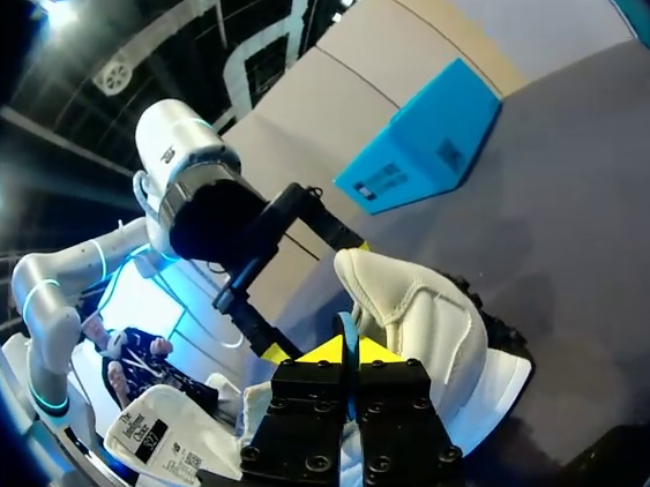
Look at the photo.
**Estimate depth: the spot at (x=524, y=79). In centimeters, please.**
118.6 centimeters

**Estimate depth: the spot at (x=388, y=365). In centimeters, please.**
8.2 centimeters

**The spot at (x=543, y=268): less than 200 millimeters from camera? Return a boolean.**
true

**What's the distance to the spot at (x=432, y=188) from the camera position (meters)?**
0.370 meters

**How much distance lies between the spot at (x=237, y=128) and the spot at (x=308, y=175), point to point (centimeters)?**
76.9 centimeters

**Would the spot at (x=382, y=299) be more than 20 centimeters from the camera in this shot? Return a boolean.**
false

